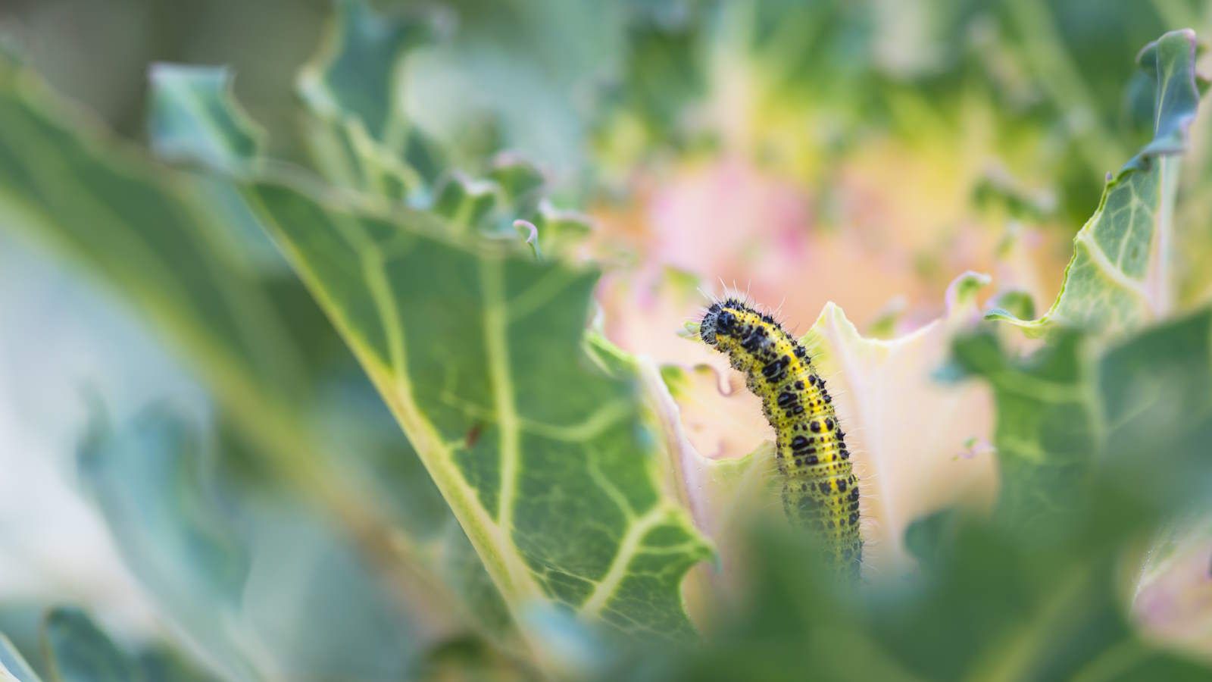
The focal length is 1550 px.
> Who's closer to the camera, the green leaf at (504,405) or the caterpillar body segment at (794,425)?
It's the green leaf.
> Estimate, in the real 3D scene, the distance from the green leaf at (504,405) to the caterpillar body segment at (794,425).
roughly 3.9cm
